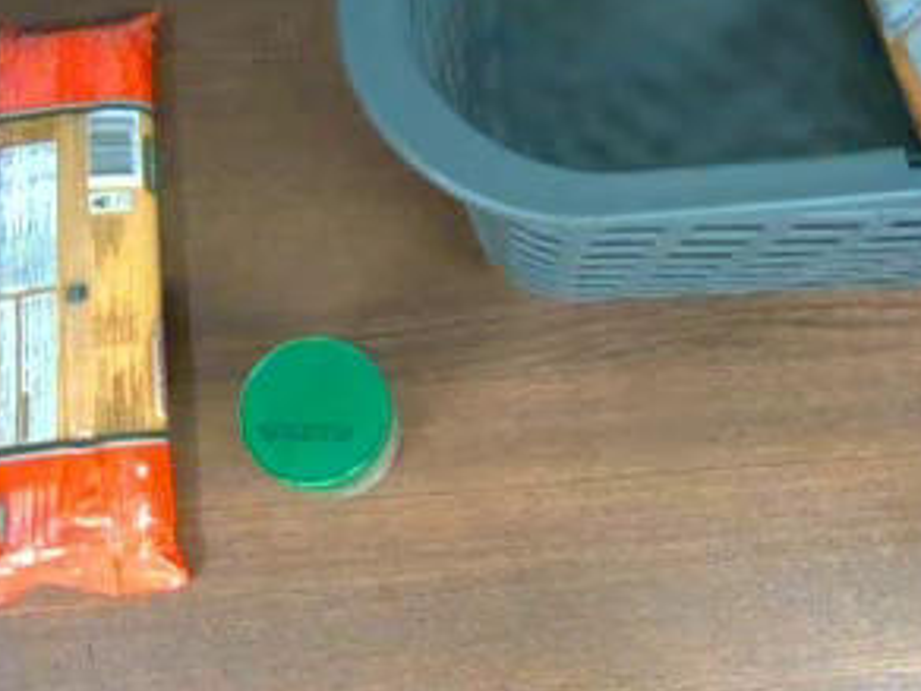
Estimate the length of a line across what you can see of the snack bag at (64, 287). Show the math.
Physical span ≈ 29.4 cm
Edges: (50, 32), (82, 590)
Apparent span = √((82 - 50)² + (590 - 32)²) = 559 px
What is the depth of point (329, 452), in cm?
44.2
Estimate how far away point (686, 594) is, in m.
0.508
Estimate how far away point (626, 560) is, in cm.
51.2
